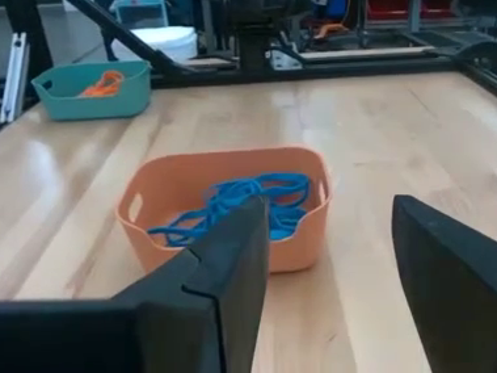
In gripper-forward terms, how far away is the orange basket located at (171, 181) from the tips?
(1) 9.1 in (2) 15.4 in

(1)

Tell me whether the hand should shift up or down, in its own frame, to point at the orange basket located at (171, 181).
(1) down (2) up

(1)

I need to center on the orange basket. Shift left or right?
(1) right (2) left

(2)

